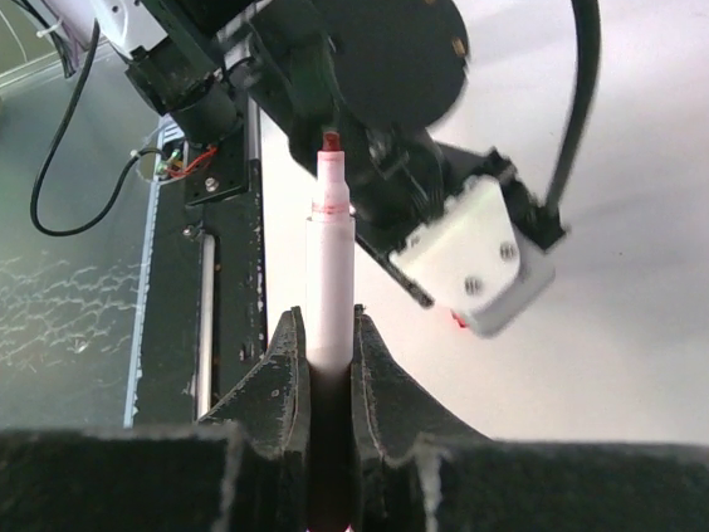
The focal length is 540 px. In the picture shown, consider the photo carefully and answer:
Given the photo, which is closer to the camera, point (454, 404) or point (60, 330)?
point (454, 404)

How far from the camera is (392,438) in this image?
0.235ft

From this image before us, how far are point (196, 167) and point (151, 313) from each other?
0.17 m

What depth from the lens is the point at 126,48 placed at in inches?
17.77

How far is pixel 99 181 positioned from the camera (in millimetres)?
621

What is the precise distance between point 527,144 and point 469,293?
0.954 ft

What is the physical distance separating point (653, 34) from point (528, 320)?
30.1 centimetres

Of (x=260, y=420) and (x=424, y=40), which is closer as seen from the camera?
(x=260, y=420)

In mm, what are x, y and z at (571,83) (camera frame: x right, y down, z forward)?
(194, -163, 488)

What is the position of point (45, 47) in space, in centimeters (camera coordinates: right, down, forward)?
(-49.0, -34.7, 83.8)

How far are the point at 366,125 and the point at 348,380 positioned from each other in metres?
0.11

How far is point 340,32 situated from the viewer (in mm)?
179

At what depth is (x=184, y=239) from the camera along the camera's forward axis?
52.9 centimetres

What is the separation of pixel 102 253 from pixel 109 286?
0.05m

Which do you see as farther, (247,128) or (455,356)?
(247,128)

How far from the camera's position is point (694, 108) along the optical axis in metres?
0.43

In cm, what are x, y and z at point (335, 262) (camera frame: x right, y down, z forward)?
(-0.4, -0.1, 9.9)

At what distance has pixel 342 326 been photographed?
0.335 ft

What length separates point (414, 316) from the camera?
417 mm

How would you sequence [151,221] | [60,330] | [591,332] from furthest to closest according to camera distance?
1. [151,221]
2. [60,330]
3. [591,332]

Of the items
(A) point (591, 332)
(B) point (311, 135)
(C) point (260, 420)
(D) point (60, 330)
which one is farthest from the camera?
(D) point (60, 330)

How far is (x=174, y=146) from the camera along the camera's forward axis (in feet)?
2.00

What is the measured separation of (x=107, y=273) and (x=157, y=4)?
0.37 meters
